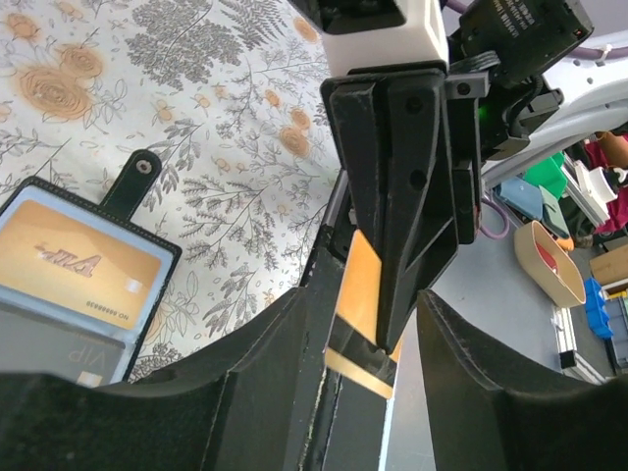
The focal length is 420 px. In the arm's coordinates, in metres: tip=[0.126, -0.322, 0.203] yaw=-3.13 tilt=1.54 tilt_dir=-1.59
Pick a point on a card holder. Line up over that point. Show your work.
Card holder: at (61, 272)
Spot straight below the gripper: (334, 308)
Offset right in the picture ~ -0.079 m
Offset up in the picture ~ 0.059 m
Picture right, in the arm's axes = (cos(yaw), sin(yaw)) = (cos(-3.13), sin(-3.13)) = (-1.000, -0.012)
Picture up, in the arm's axes = (-sin(yaw), cos(yaw)) = (0.012, -1.000)
Move = offset right * picture right + offset up * picture up = -0.079 * (-1.000, -0.012) + 0.059 * (0.012, -1.000) = (0.080, -0.058) m
New position = tip + move = (0.126, -0.322) + (0.080, -0.058) = (0.206, -0.380) m
Length of the move = sqrt(0.080**2 + (-0.058)**2) = 0.099 m
Lined up before the move (within 0.02 m)? 0.099 >= 0.02, so no
